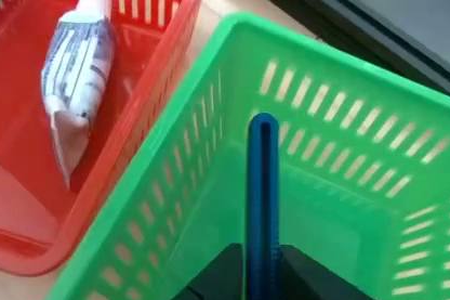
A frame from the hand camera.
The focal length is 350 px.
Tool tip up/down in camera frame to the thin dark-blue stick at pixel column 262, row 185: Up.
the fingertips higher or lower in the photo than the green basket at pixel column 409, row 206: Lower.
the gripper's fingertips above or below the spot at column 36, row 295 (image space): Above.
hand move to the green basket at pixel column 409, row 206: 6.3 centimeters to the right, 0.1 centimeters up and 4.1 centimeters forward.
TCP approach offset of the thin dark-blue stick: 0.8 centimeters.
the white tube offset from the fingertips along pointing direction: 5.1 centimeters.
